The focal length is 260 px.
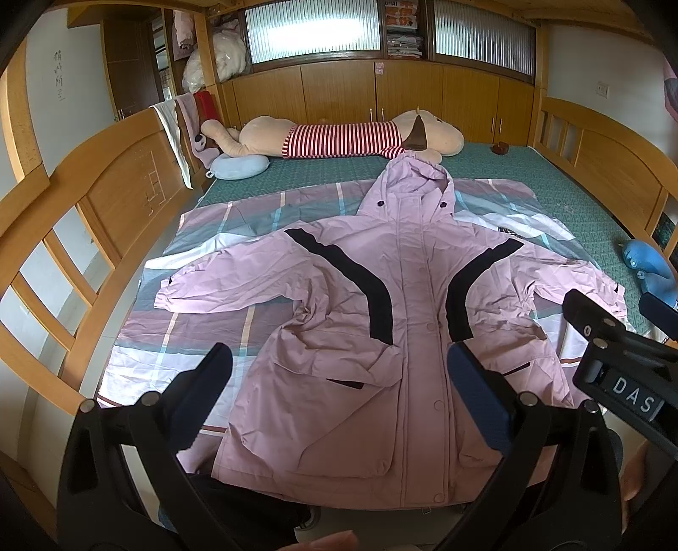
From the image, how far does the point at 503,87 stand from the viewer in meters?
1.028

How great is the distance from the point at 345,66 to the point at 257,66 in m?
0.491

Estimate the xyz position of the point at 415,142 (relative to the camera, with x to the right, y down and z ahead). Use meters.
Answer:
(0.328, -0.561, 1.008)

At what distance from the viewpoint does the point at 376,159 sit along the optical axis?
1.095 meters

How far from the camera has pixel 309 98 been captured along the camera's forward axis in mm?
1169

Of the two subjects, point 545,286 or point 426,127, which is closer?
point 545,286

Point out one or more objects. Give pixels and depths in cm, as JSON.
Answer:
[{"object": "striped plush dog", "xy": [339, 137], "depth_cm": 106.5}, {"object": "large pink hooded jacket", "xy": [406, 305], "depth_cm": 49.2}, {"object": "plaid sheet", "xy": [202, 321], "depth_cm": 51.9}, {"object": "light blue pillow", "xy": [240, 166], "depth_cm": 100.9}]

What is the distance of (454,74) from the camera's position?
1.033 m

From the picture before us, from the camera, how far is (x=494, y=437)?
6.1 centimetres

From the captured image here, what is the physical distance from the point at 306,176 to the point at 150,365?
88.2cm

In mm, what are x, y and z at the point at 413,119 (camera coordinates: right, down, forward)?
(330, -681, 1000)

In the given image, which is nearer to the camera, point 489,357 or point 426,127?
point 489,357

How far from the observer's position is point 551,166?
1053 millimetres

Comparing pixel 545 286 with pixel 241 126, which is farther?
pixel 241 126

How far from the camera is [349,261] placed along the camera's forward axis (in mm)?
590

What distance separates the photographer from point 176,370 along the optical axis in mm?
430

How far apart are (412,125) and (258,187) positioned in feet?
2.359

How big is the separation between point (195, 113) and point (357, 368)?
3.876ft
